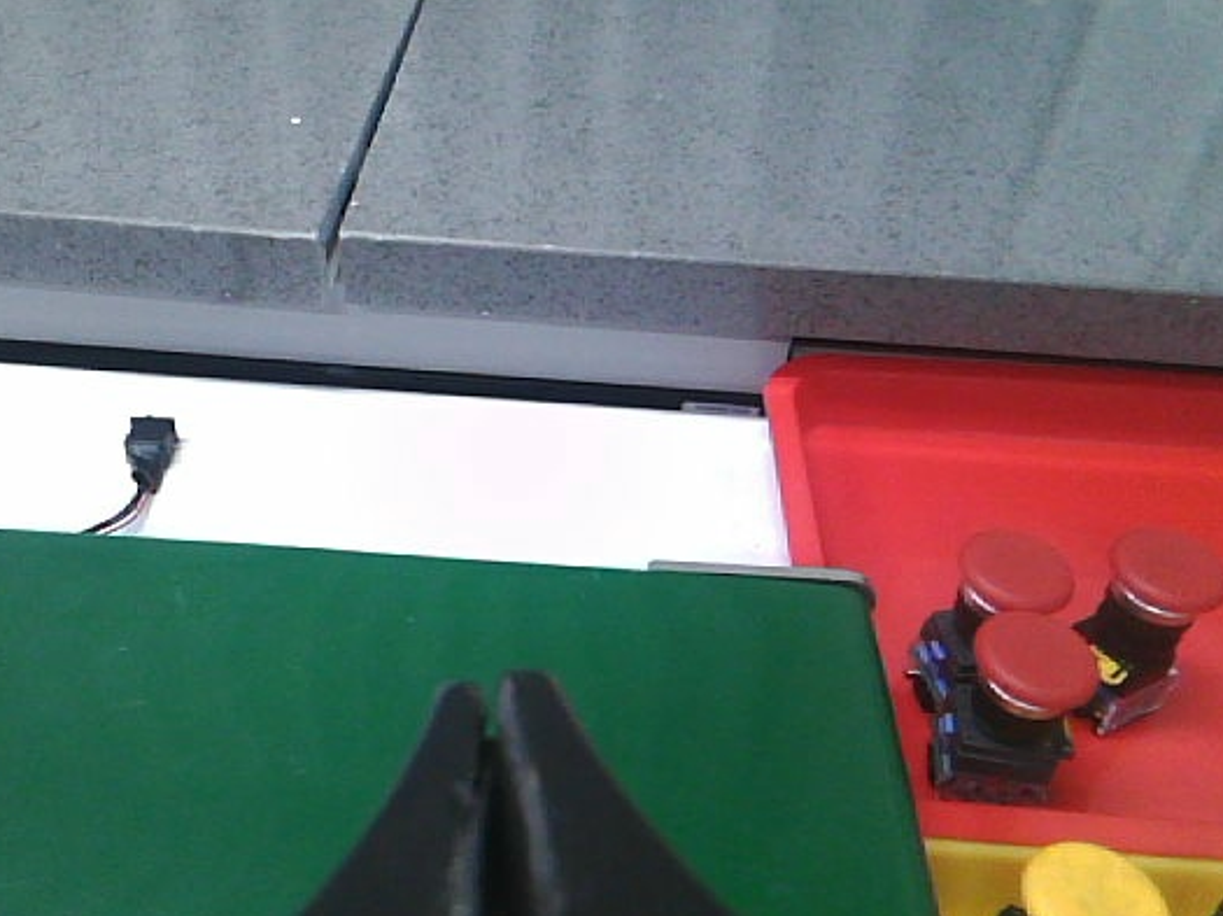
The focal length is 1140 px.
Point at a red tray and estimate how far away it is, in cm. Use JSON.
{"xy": [907, 458], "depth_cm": 55.4}
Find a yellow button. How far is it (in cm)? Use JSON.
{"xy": [1100, 914], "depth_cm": 30.8}
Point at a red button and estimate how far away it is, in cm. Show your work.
Pixel: (1037, 667)
Edge pixels: (981, 677), (1089, 650)
Apparent span = sqrt((1089 - 981)^2 + (677 - 650)^2) = 111 px
Physical span ≈ 3.6 cm
Distance = focal length * physical span / apparent span = 1140 * 3.6 / 111 = 37.0 cm
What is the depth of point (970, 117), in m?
0.618
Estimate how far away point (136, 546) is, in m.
0.410
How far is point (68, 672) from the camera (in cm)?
37.1
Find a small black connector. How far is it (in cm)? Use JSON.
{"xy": [152, 441], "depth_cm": 53.6}
